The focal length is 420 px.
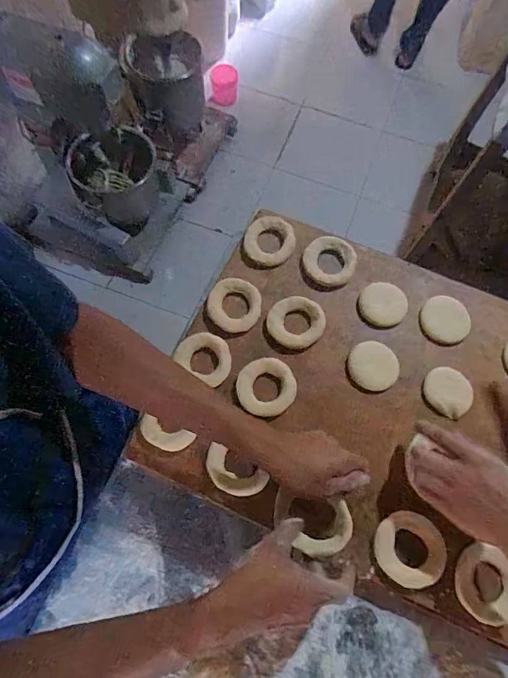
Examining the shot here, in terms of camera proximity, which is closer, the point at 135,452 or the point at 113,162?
the point at 135,452

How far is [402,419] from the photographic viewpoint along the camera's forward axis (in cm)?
54.8

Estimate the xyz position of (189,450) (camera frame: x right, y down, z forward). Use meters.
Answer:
(-0.081, 0.140, 0.531)

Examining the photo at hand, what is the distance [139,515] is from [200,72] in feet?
5.961

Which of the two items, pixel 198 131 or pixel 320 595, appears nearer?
pixel 320 595

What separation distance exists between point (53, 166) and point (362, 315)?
139.4 centimetres

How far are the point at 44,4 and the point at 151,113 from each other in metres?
0.522

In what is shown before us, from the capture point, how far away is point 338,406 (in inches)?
21.93

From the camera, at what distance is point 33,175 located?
1518 mm

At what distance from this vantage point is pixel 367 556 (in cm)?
49.2

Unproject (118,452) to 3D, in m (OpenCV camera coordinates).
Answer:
(-0.171, 0.143, 0.535)

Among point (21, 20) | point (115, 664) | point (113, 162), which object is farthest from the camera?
point (113, 162)

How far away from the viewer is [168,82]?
1.772m

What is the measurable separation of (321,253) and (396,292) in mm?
124

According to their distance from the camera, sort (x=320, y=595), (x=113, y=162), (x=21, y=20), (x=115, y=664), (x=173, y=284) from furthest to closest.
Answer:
1. (x=173, y=284)
2. (x=113, y=162)
3. (x=21, y=20)
4. (x=320, y=595)
5. (x=115, y=664)

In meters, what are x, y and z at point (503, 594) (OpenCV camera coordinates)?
(0.282, 0.287, 0.476)

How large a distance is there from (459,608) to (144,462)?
0.401m

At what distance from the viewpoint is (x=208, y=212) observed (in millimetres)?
1992

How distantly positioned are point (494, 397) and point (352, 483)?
0.834ft

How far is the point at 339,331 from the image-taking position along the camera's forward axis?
587 mm

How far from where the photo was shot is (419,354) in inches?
22.91

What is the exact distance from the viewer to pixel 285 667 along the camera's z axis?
1.561 ft

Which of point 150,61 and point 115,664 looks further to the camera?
point 150,61
